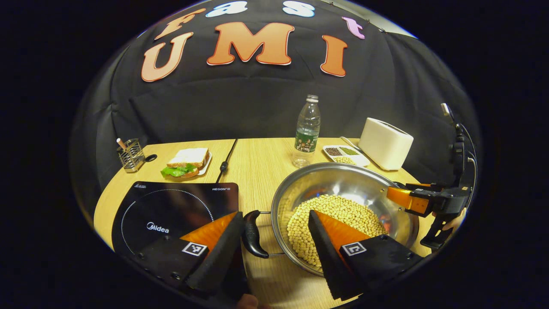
Of the pair the spot at pixel (372, 101) and the wooden table at (261, 163), the one farther out is the spot at pixel (372, 101).
The estimated depth of the induction cooktop at (171, 214) from the camera is 162 mm.
From the lens, the pot at (342, 201) is about 253 mm away.
The distance from the camera to the spot at pixel (309, 111) is 337 mm.
The estimated depth of the spot at pixel (250, 115) from the camera is 568 mm.
